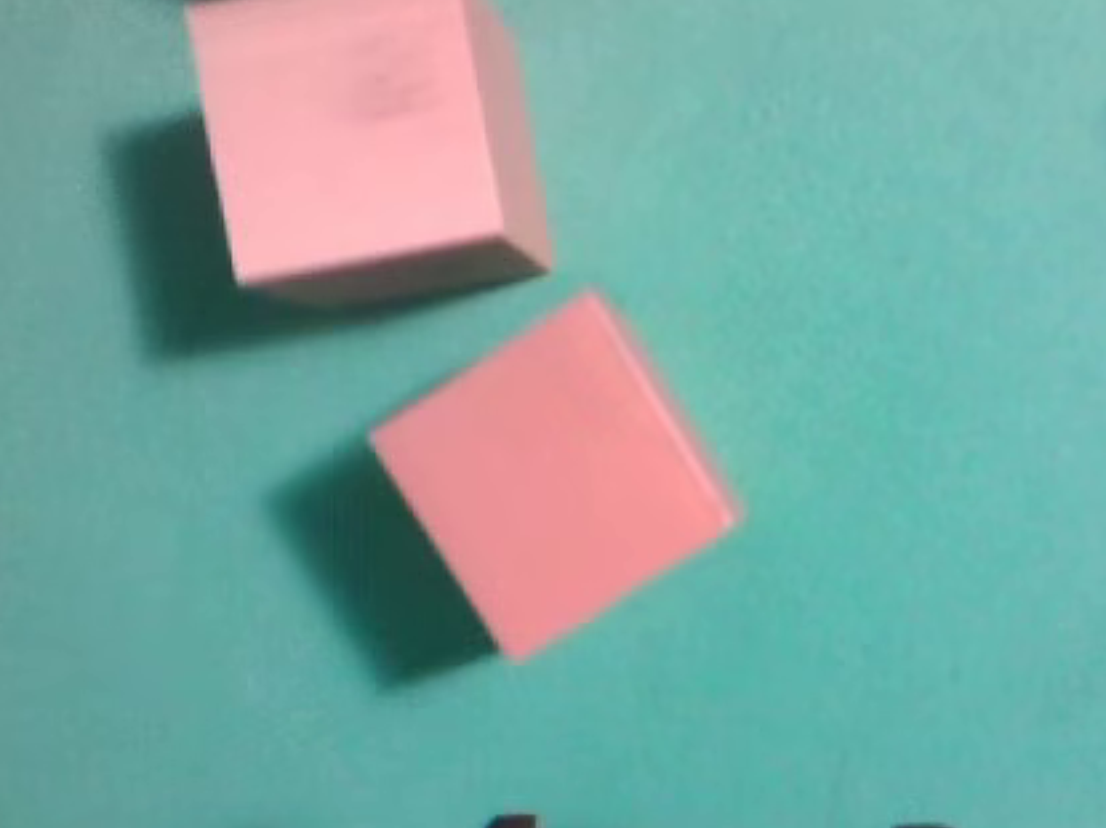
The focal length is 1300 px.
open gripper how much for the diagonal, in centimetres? 3.1 cm
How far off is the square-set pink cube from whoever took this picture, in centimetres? 14.1 cm
